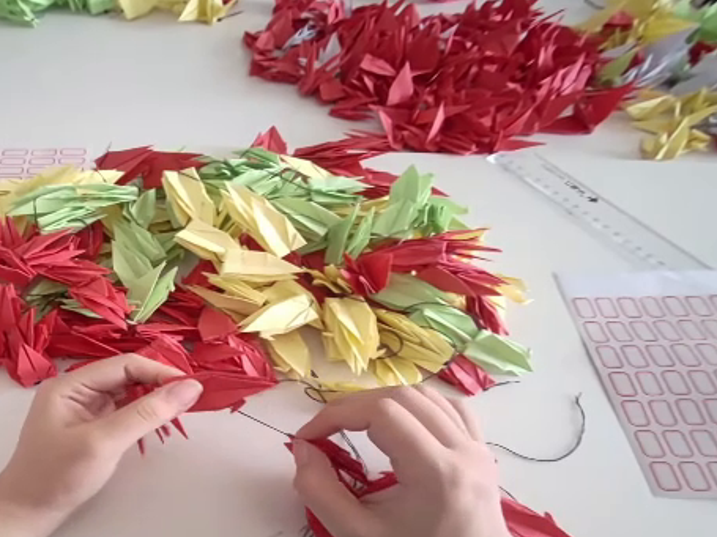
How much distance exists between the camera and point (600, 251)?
47.7 cm

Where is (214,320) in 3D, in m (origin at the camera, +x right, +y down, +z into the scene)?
(-0.080, 0.036, 0.302)

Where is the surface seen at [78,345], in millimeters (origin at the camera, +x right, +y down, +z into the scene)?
(-158, 52, 267)

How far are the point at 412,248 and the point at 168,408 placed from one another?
0.203m

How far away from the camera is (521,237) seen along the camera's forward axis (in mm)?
470

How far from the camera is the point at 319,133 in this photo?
1.700ft

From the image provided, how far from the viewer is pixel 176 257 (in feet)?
1.141

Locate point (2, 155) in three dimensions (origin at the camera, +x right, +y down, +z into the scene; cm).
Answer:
(-28.2, -13.8, 39.1)

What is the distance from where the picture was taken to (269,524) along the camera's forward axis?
24.4 centimetres

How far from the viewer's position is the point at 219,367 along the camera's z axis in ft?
0.950

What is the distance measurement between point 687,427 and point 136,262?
35.6 cm

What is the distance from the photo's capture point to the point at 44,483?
0.542ft

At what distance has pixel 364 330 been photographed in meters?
0.320

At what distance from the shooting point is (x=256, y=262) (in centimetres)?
31.4

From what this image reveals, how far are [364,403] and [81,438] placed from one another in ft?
0.404

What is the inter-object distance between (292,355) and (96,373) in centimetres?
13.2

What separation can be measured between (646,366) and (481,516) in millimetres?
226
